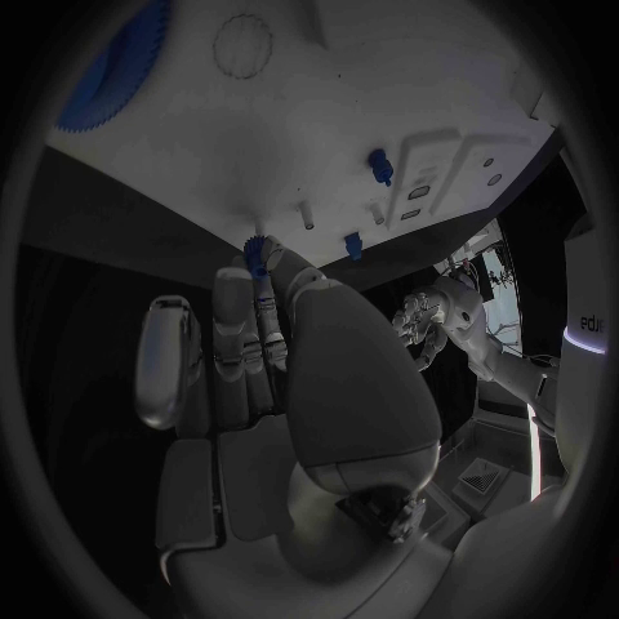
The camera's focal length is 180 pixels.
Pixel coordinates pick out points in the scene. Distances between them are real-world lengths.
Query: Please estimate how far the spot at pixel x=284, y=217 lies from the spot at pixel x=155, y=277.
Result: 0.154 metres
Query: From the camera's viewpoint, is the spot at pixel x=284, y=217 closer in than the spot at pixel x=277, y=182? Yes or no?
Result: no
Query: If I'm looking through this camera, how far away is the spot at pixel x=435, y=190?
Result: 0.136 metres
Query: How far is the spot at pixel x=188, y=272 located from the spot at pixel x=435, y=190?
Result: 0.281 metres
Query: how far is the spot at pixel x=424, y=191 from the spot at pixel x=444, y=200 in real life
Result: 0.047 metres
